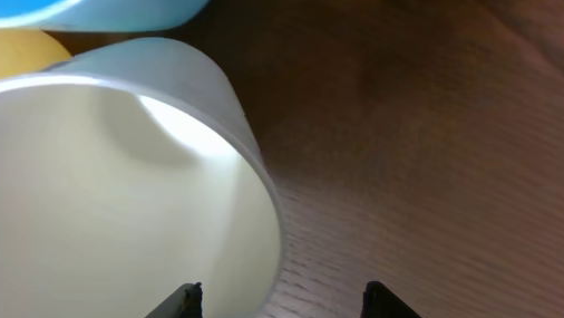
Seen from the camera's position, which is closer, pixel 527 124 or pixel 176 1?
pixel 176 1

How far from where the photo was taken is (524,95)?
0.149 metres

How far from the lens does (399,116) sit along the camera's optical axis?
0.501ft

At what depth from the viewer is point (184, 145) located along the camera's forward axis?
162mm

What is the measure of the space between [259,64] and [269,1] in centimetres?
2.4

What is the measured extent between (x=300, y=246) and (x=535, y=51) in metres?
0.125

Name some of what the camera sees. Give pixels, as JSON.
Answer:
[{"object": "white cup", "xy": [81, 229]}]

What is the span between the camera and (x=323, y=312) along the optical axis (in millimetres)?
172

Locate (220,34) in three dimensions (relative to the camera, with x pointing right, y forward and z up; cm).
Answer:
(-2.5, 14.9, 5.1)

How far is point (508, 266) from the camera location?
0.163 metres

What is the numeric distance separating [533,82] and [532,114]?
1.3 cm

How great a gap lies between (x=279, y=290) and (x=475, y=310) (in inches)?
3.66

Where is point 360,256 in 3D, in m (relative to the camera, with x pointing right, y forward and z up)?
(0.036, 0.165, -0.045)

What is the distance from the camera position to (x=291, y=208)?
16.3cm

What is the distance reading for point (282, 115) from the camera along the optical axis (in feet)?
0.507

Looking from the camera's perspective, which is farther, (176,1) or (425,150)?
(425,150)

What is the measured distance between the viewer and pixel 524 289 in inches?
6.50
